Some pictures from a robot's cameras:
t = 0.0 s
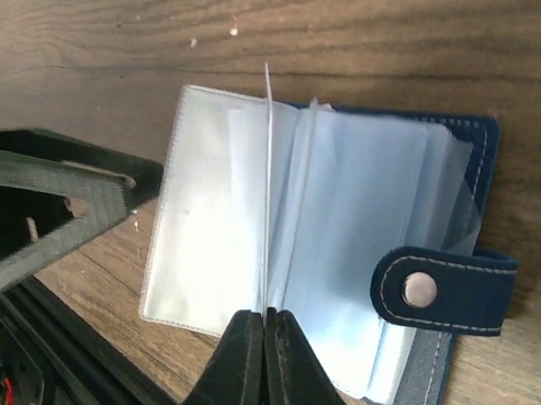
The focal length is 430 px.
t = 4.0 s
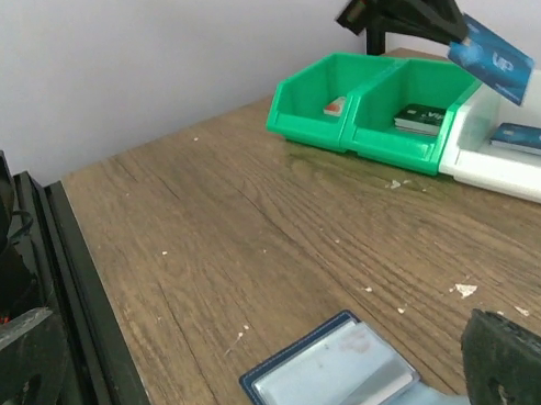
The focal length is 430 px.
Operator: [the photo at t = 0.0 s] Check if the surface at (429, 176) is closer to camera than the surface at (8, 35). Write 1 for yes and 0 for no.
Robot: 1
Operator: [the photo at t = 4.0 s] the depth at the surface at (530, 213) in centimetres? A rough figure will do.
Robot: 43 cm
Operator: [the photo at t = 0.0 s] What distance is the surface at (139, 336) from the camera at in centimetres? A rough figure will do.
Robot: 26 cm
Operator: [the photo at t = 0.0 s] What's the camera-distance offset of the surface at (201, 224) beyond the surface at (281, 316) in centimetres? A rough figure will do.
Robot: 7 cm
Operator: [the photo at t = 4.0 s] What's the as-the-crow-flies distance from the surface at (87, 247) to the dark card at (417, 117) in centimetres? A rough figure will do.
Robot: 45 cm
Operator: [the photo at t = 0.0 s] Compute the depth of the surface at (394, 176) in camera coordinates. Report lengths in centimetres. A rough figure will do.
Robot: 14 cm
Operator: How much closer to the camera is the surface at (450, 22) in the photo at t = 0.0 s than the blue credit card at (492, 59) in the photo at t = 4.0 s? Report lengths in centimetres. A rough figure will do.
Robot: 23 cm
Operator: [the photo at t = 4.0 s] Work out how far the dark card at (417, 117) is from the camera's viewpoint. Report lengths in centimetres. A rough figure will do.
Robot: 58 cm
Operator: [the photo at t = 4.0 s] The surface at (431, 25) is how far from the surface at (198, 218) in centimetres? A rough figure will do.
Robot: 31 cm
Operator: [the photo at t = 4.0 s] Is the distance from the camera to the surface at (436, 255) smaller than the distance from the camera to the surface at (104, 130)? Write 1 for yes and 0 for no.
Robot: 1
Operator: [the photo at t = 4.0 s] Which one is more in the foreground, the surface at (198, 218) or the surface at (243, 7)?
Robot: The surface at (198, 218)
